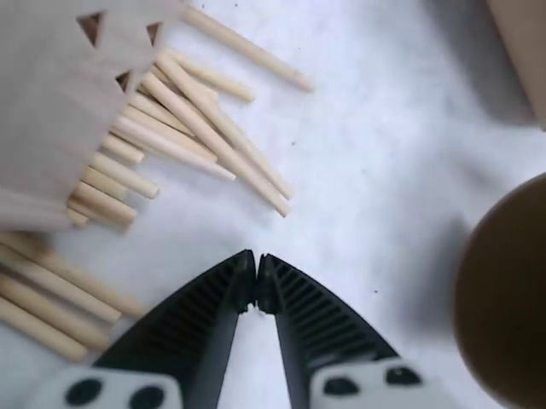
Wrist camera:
The distance from the camera to the spot at column 259, row 255 comes out to 152 mm.
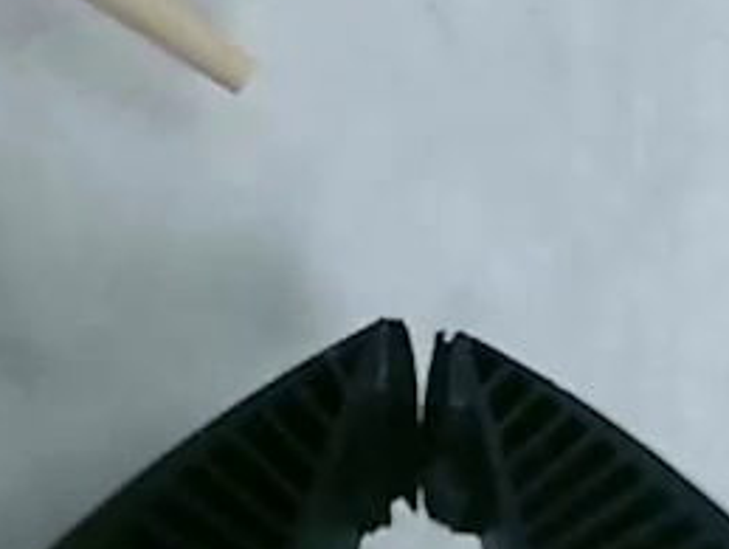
The distance from the camera to the spot at column 184, row 316 comes out to 159 mm.
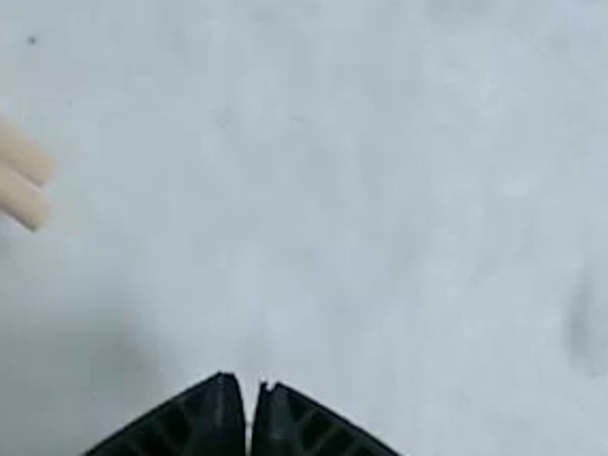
The distance from the camera to the spot at column 286, row 43 comes out to 180 mm.
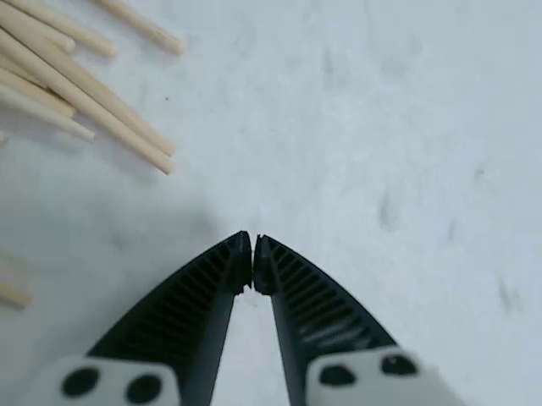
The distance from the camera to the spot at column 114, row 174 comes out to 153 mm.
